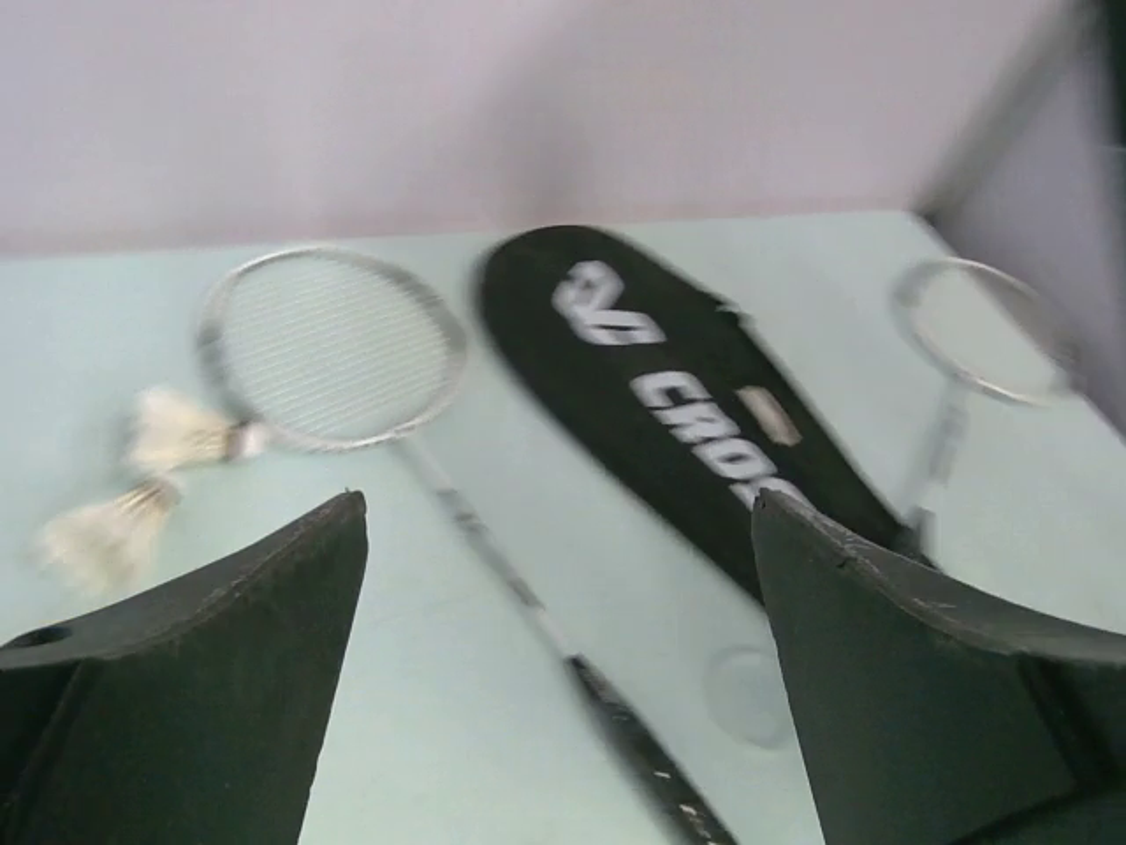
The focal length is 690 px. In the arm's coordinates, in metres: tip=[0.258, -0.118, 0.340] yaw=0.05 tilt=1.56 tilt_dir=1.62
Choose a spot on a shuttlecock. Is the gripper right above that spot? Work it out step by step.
Shuttlecock: pixel (178, 432)
Spot straight below the gripper: (468, 807)
Gap right in the image ≈ -0.219 m
Gap up in the image ≈ 0.215 m
Image right, in the arm's axes = (cos(yaw), sin(yaw)) = (cos(0.05), sin(0.05)) = (0.999, 0.050)
Image up, in the arm's axes = (-sin(yaw), cos(yaw)) = (-0.050, 0.999)
Move = gap right * image right + gap up * image up = -0.219 * (0.999, 0.050) + 0.215 * (-0.050, 0.999) = (-0.230, 0.204) m
Target = tip + move = (0.258, -0.118) + (-0.230, 0.204) = (0.028, 0.086) m
Distance to move = sqrt((-0.230)^2 + 0.204^2) = 0.307 m
Lined up (within 0.02 m)? 0.307 >= 0.02, so no
